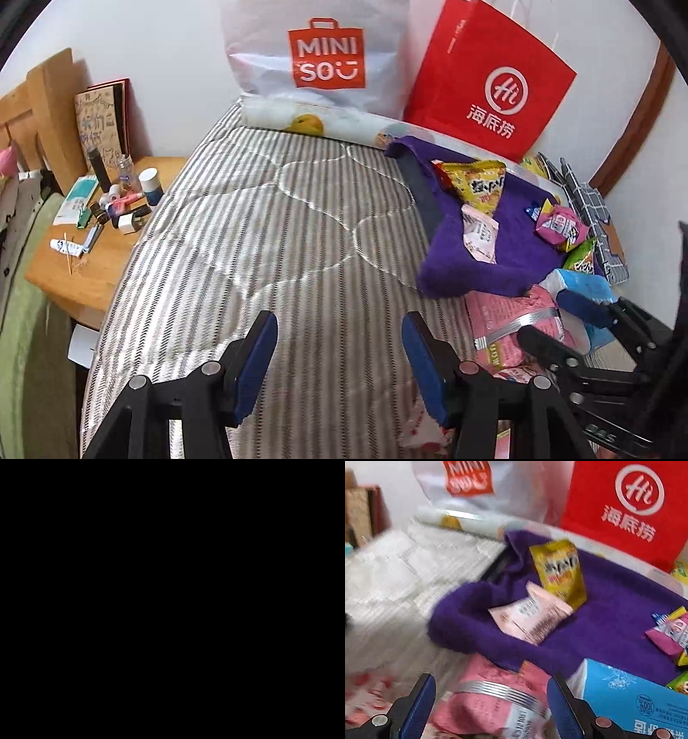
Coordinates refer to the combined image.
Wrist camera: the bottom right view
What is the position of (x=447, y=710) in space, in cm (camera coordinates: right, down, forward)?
(-4.3, 7.1, 12.2)

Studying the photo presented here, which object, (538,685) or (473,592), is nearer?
(538,685)

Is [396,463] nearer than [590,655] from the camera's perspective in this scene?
No

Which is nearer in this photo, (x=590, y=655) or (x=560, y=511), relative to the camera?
(x=590, y=655)

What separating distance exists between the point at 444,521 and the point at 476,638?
266 mm

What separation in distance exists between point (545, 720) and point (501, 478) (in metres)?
0.333

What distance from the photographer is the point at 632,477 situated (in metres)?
0.272

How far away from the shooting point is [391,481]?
1.708 ft

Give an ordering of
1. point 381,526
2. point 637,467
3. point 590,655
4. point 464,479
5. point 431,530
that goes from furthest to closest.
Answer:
point 381,526 > point 431,530 > point 464,479 > point 637,467 > point 590,655

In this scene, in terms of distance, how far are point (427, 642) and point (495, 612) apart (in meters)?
0.070

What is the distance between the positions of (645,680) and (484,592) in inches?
6.26

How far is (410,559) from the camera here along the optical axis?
0.949 feet

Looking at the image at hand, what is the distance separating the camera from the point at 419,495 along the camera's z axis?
1.746ft

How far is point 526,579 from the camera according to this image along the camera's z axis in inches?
10.94

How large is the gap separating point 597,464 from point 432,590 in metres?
0.312

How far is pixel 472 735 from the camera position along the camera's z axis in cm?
12.7

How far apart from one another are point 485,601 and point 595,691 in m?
0.130

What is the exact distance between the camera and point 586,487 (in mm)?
314

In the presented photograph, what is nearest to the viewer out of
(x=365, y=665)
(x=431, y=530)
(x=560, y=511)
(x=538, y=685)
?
(x=538, y=685)

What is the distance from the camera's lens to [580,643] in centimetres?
21.6

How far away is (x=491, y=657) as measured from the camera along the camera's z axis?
17.2cm

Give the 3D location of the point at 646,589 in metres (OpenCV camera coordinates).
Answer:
(0.203, -0.021, 0.298)

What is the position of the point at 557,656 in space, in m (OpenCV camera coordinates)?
(0.032, 0.042, 0.160)
